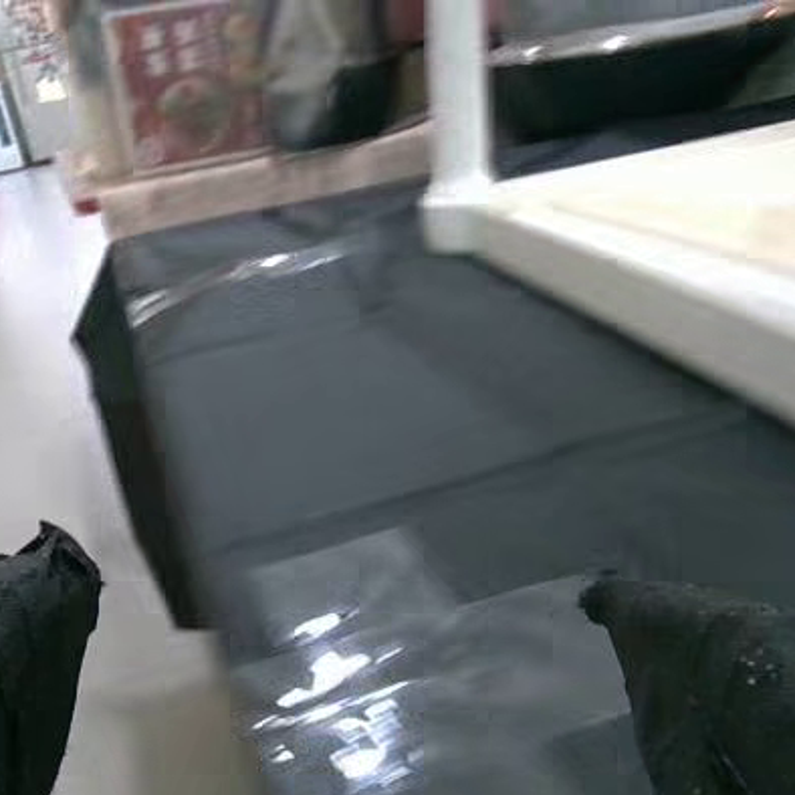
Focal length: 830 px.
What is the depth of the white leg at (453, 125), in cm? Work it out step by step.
Real size ~ 3.9 cm
Endpoints: (432, 125), (488, 126)
Size in pixels = sqrt((488 - 432)**2 + (126 - 125)**2) = 56 px
Distance = focal length * real size / size in pixels = 830 * 3.9 / 56 = 57.8 cm
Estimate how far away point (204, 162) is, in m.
1.12
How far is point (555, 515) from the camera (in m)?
0.30
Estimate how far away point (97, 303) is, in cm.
81.0
